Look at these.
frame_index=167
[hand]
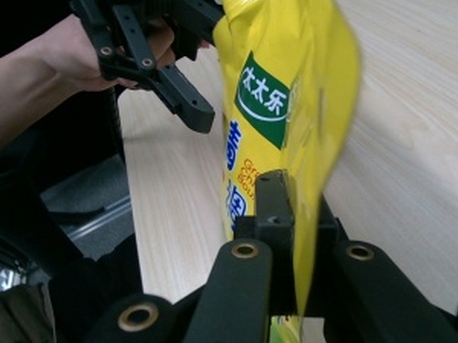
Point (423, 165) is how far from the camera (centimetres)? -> 23.2 centimeters
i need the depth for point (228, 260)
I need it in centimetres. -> 6.7 centimeters
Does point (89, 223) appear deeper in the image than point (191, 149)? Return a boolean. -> true
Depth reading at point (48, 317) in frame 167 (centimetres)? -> 37.6 centimeters
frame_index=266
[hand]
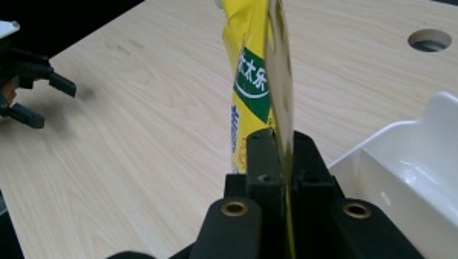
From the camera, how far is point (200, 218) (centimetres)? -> 33.5 centimeters
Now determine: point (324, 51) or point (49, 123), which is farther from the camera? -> point (49, 123)
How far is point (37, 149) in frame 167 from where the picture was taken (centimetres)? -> 42.7 centimeters
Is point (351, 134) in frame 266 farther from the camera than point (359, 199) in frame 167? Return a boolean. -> true
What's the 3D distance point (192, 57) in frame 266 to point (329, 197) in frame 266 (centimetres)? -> 48.0 centimeters
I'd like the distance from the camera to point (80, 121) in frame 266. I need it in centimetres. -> 50.2 centimeters
